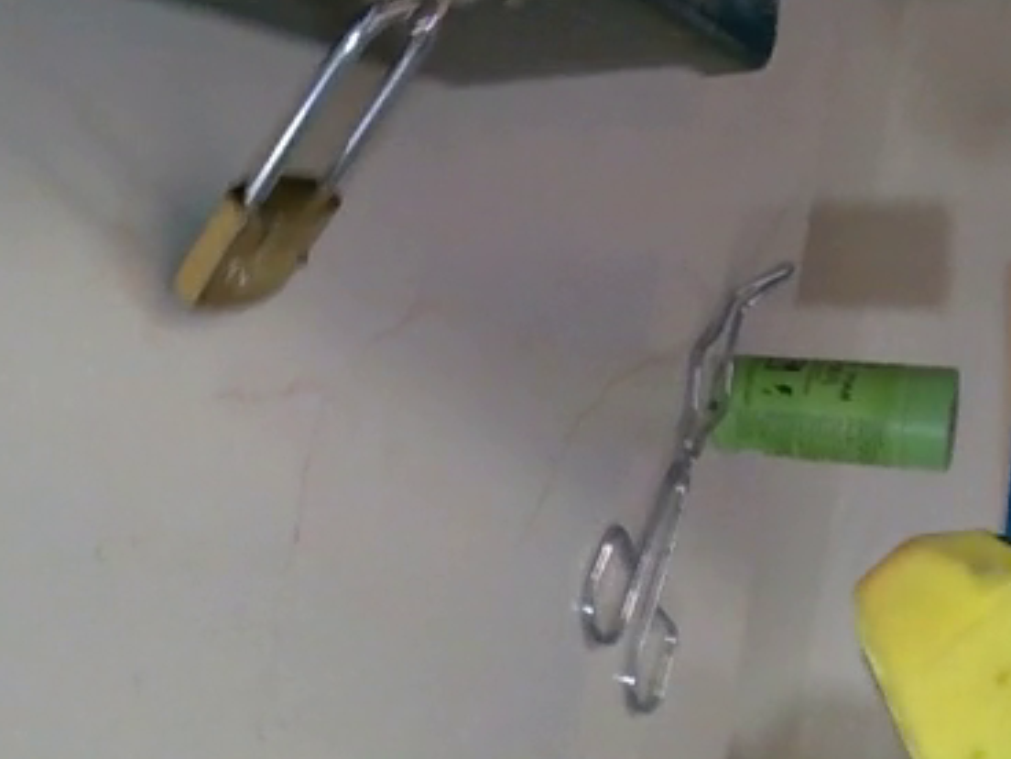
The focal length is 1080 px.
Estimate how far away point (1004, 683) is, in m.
0.196
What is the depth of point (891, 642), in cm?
19.3
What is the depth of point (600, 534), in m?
0.425
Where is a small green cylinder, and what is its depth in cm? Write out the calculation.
Location: (861, 413)
Endpoints: (732, 401), (953, 420)
Span in pixels = sqrt((953 - 732)^2 + (420 - 401)^2) = 222 px
Physical span ≈ 9.9 cm
Distance = focal length * physical span / span in pixels = 1080 * 9.9 / 222 = 48.2 cm
